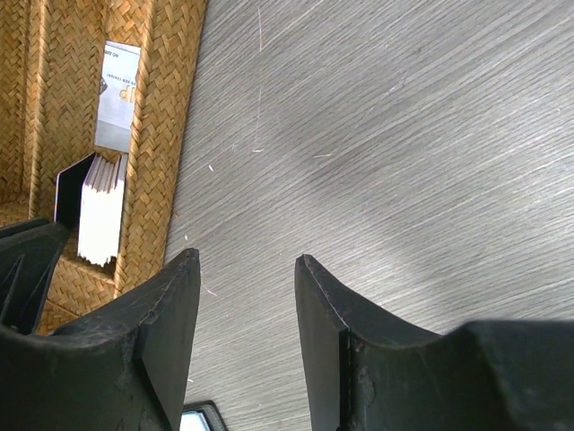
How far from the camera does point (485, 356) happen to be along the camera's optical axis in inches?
1.38

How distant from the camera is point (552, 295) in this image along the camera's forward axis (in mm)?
251

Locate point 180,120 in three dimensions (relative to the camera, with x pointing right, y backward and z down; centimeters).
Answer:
(-7.5, -26.6, -6.6)

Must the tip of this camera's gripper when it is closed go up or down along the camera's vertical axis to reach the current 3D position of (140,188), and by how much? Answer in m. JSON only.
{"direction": "up", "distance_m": 0.036}

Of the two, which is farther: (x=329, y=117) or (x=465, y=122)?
(x=329, y=117)

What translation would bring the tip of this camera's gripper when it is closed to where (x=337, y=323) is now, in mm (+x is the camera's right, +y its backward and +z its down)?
(26, 68, 5)

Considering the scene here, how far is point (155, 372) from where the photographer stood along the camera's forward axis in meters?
0.079

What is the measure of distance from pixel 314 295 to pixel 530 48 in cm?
21.2

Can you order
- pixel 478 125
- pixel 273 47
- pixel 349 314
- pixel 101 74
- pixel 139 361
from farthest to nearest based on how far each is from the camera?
pixel 101 74, pixel 273 47, pixel 478 125, pixel 349 314, pixel 139 361

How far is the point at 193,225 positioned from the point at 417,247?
0.170m

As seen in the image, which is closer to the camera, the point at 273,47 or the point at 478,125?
the point at 478,125

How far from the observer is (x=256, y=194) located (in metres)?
0.290

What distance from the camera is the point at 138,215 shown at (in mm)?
257

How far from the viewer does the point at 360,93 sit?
255 mm

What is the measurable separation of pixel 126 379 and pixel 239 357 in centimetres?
28.3

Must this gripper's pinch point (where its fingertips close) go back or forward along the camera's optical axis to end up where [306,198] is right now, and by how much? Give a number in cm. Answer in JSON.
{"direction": "forward", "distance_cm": 13.2}

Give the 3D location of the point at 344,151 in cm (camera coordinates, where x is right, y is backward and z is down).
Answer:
(3.8, -26.6, -4.3)

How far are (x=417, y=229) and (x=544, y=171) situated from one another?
7.7 cm

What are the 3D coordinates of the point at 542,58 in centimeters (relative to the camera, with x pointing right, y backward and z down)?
(14.1, -22.6, -8.7)

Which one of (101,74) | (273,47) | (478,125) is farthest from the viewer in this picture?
(101,74)

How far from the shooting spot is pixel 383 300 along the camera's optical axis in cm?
28.1

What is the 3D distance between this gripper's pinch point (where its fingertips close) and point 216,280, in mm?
177

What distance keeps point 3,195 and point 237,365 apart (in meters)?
0.266

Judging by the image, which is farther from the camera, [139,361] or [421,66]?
[421,66]

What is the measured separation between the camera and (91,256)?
0.837ft

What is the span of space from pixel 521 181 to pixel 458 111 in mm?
56

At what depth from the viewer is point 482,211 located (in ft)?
0.823
